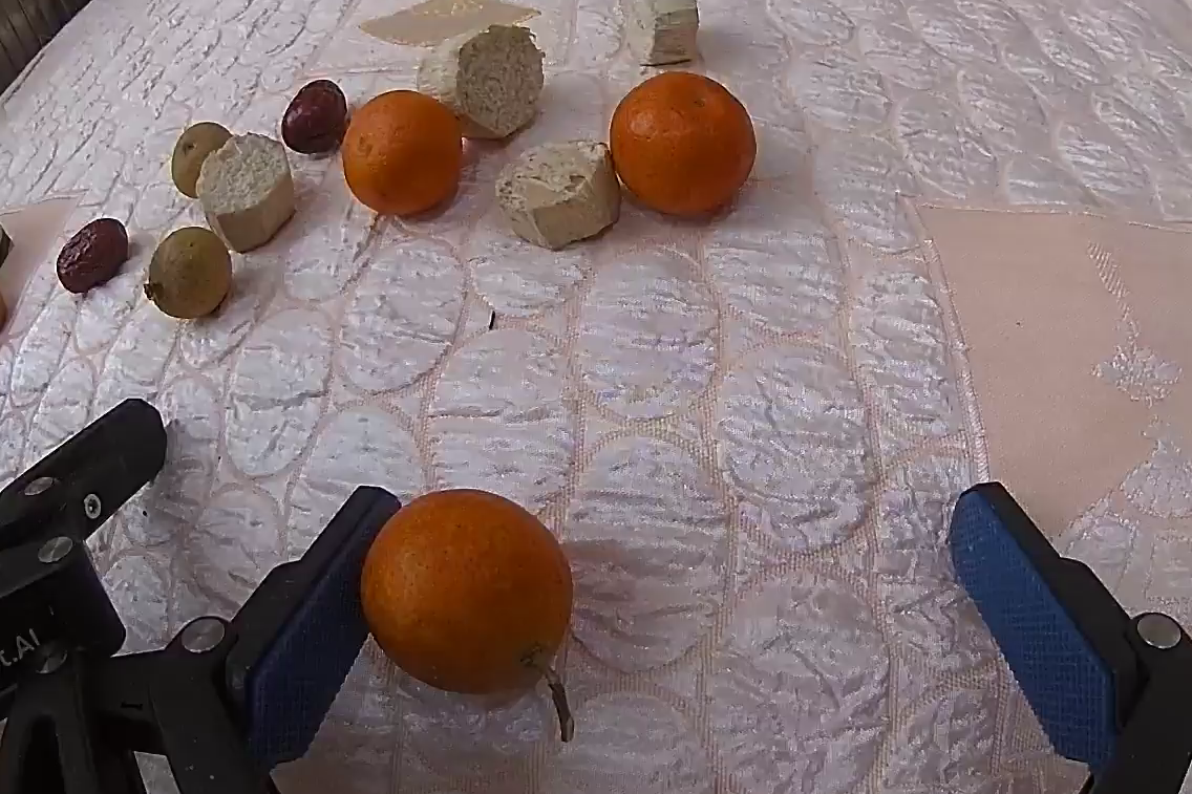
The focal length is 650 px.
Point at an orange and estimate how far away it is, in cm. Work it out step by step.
Pixel: (683, 142)
Opposite edges: (610, 143), (754, 143)
Size in pixels = 754 - 610 = 144 px
Actual size ≈ 3.3 cm
Depth = focal length × actual size / size in pixels = 650 × 3.3 / 144 = 14.9 cm
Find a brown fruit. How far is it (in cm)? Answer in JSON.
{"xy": [316, 117], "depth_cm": 16.8}
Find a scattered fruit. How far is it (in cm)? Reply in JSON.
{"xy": [462, 577], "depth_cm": 7.9}
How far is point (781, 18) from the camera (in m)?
0.212
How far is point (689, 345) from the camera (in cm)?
13.4
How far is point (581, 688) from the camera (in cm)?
9.4
